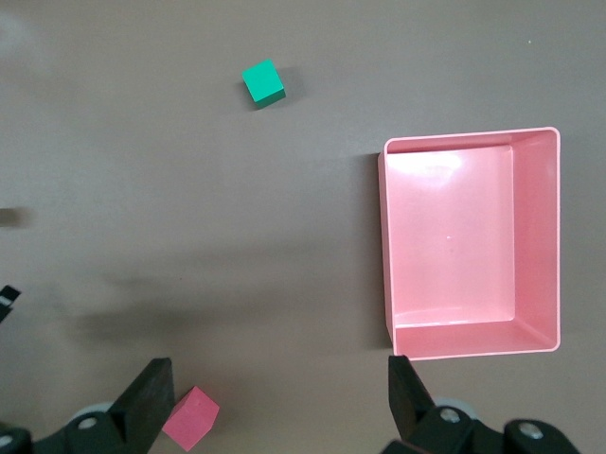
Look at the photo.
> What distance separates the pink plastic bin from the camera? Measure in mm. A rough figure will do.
611 mm
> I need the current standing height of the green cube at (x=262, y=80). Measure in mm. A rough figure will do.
49 mm
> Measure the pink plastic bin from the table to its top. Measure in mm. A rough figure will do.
95 mm
